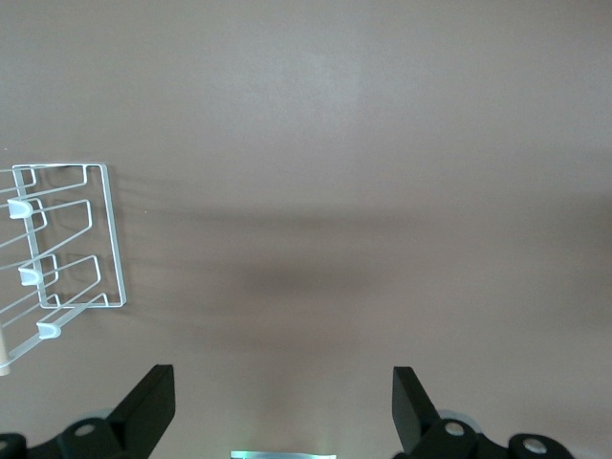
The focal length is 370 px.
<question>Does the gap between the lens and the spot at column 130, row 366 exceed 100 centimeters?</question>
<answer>No</answer>
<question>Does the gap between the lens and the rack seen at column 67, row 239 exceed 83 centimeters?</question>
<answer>No</answer>
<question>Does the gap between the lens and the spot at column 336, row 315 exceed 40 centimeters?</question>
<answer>Yes</answer>
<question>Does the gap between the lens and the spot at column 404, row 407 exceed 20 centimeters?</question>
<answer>No</answer>
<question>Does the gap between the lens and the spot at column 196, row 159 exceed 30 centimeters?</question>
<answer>Yes</answer>
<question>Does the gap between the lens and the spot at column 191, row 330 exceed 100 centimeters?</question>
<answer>No</answer>
